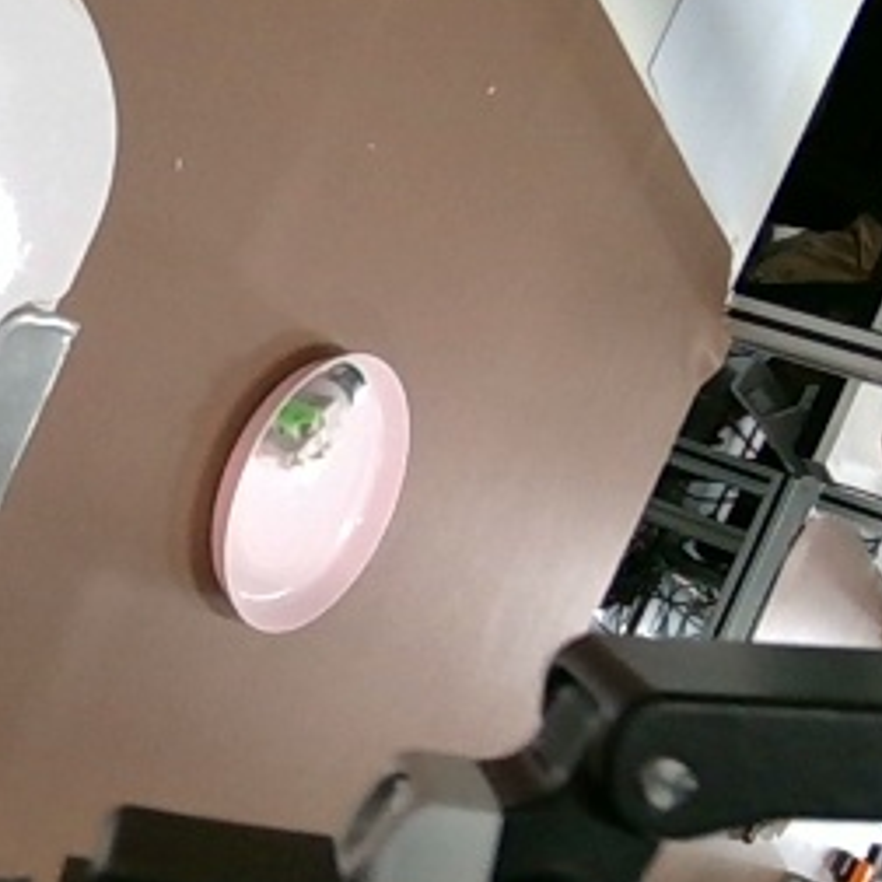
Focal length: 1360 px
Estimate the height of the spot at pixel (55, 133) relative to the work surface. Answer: 151 mm
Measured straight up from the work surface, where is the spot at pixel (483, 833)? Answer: 400 mm
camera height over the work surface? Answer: 443 mm
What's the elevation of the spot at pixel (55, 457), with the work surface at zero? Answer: 0 mm
